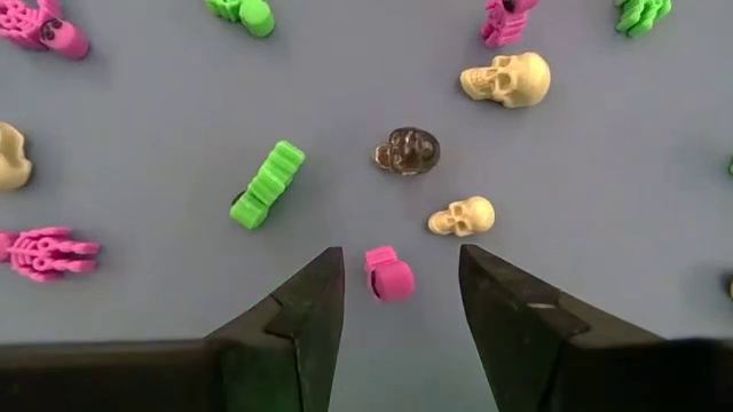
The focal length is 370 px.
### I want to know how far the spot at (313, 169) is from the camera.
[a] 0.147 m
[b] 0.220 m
[a] 0.147 m

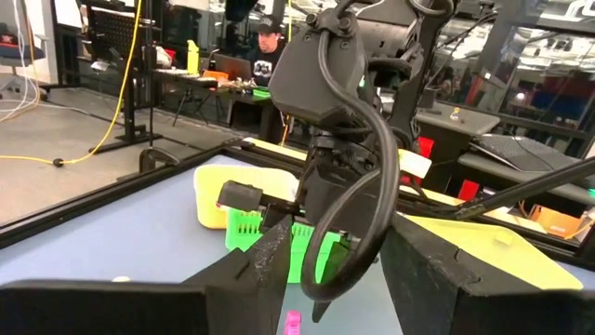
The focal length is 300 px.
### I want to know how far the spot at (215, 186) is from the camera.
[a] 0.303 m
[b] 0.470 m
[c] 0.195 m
[b] 0.470 m

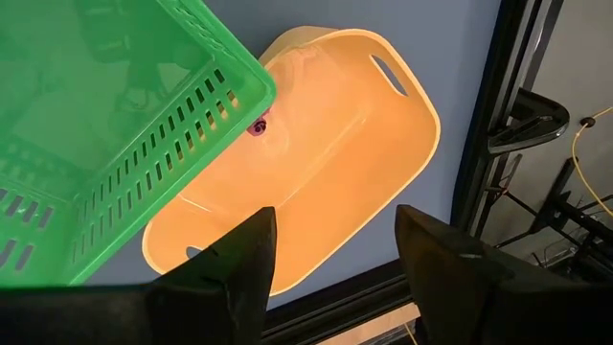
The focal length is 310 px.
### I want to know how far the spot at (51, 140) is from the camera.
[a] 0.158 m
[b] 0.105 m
[a] 0.158 m

